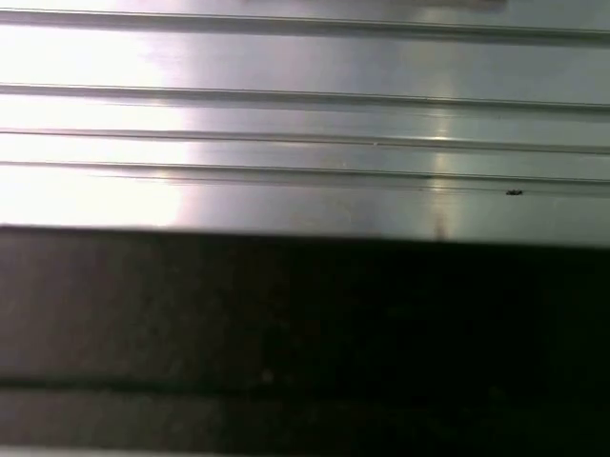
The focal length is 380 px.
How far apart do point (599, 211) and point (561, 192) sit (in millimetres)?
22

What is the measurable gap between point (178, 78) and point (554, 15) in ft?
0.659

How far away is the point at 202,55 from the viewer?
0.198 metres

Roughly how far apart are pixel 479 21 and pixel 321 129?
0.101 meters

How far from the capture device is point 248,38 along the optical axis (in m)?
0.198

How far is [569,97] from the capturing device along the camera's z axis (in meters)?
0.200

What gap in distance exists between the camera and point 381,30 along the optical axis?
198mm

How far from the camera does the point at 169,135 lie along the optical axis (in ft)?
0.657

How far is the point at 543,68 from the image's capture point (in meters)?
0.199

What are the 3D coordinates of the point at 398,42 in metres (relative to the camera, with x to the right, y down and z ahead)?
(0.050, -0.100, 0.198)

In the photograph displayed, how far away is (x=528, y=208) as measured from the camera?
0.198 metres

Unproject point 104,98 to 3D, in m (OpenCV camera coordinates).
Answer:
(-0.105, -0.071, 0.198)

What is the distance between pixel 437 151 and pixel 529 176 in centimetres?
5.1

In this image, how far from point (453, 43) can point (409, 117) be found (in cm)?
4.5

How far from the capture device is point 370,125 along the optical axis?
20.0 centimetres

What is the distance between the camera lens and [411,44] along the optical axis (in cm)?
19.8

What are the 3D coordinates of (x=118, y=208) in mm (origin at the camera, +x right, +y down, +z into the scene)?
(-97, -13, 197)

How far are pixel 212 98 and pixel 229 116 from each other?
0.043 ft
